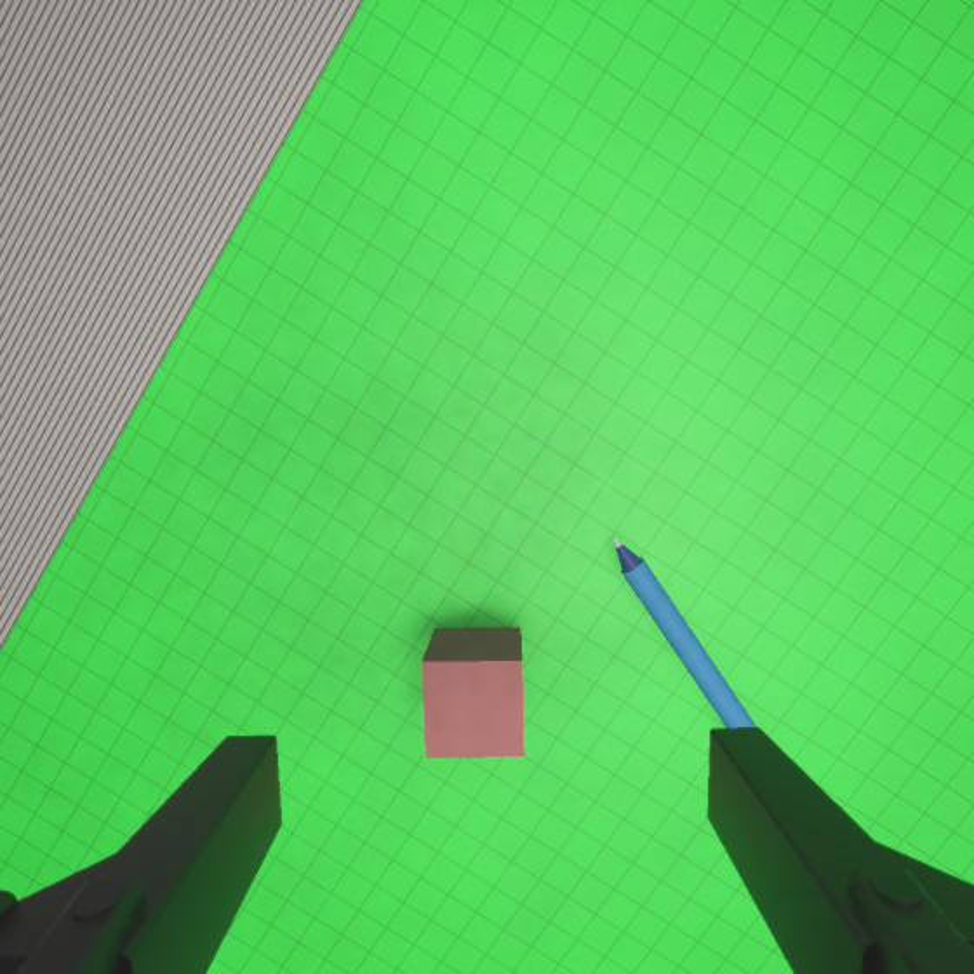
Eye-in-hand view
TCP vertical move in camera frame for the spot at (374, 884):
Down
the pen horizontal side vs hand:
Right
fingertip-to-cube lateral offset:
Left 0.6 cm
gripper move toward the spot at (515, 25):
Right 0.9 cm, up 19.7 cm, forward 12.9 cm
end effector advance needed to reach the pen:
11.2 cm
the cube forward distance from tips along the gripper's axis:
9.1 cm
